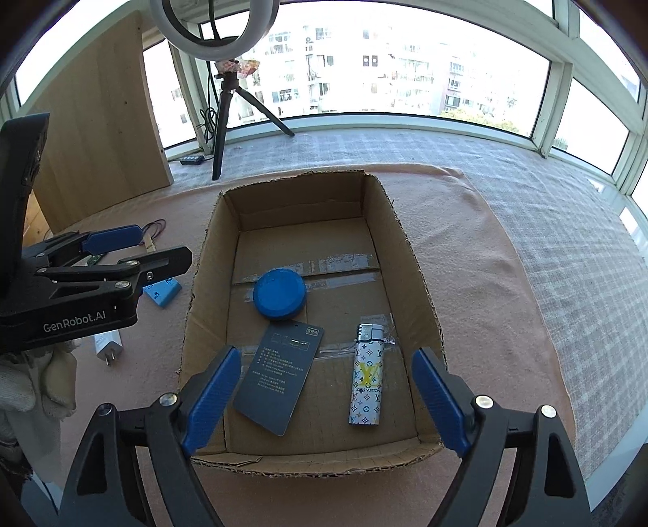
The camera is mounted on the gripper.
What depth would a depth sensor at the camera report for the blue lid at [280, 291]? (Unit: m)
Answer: 0.22 m.
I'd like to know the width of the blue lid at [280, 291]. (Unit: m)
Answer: 0.05 m.
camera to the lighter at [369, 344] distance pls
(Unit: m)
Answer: 0.19 m.
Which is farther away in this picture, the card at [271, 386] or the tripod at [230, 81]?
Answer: The tripod.
